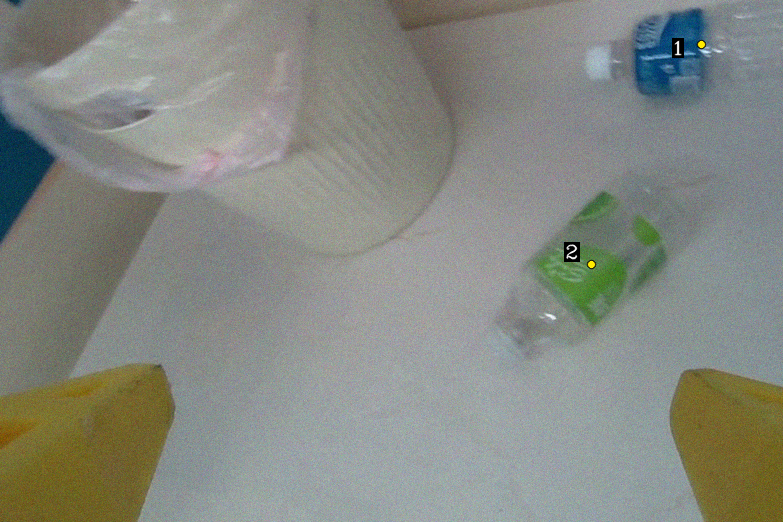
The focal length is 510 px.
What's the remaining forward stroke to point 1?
About 12.7 inches, forward only.

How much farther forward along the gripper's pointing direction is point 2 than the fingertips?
Approx. 8.4 inches.

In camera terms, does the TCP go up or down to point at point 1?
Up from the camera's view.

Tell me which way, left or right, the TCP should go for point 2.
Right for point 2.

